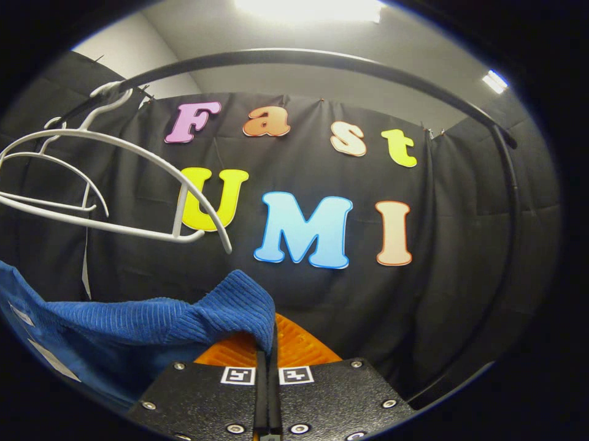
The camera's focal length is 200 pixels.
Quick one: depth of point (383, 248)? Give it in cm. 71.2 cm
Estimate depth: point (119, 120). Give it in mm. 637 mm
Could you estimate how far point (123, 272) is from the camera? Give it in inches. 24.0 in
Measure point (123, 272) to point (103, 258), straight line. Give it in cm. 14.4 cm
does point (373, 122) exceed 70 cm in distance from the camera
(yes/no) yes
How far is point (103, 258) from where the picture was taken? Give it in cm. 58.5 cm
